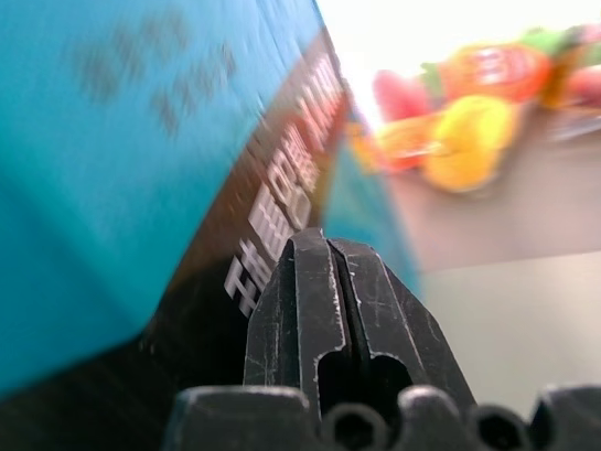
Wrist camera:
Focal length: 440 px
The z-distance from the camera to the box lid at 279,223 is one hundred nine millimetres.
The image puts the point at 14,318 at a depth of sixty-nine millimetres.
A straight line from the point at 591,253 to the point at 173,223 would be two hundred thirty-three millimetres long.
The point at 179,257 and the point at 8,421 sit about thirty-seven millimetres from each other.
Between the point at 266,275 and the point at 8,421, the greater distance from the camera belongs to the point at 266,275.
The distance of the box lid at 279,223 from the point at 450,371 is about fifty-eight millimetres.
